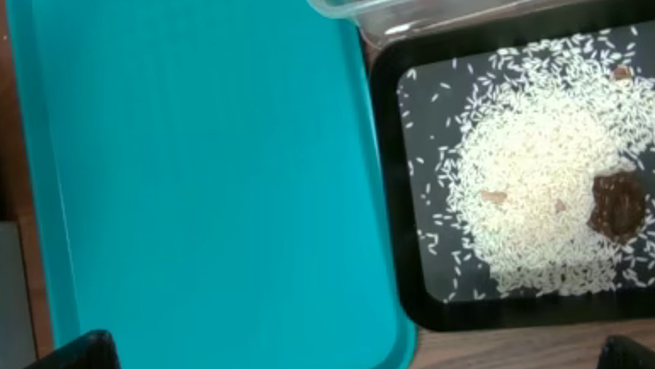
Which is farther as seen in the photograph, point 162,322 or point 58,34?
point 58,34

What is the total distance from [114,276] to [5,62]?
0.740 feet

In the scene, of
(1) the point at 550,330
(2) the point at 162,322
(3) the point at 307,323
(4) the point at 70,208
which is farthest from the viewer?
(4) the point at 70,208

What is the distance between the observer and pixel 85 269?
0.479 meters

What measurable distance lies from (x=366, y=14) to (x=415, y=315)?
0.629 ft

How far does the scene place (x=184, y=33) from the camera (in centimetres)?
44.6

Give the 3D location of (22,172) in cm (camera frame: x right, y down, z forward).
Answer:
(-27.1, -1.1, 50.4)

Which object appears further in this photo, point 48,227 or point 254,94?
point 48,227

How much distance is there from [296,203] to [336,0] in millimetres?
154

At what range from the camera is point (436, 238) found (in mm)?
381

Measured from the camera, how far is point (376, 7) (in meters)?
0.297

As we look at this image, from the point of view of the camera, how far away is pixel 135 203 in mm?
462

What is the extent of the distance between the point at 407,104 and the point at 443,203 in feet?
0.242

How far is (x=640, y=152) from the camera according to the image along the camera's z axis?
336mm

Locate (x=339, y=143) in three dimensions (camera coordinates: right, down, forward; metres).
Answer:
(0.009, -0.030, 0.403)

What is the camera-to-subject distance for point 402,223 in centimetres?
37.9

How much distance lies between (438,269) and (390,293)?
3.8 centimetres

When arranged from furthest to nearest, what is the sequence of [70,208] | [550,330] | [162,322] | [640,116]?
[70,208] > [162,322] > [550,330] > [640,116]

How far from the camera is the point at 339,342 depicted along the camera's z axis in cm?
40.5

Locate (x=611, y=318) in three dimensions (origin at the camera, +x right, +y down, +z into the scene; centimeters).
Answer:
(16.6, 7.8, 31.7)

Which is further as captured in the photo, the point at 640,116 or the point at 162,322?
the point at 162,322

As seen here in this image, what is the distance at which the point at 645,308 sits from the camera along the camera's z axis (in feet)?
1.068

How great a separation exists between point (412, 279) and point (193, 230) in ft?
0.589
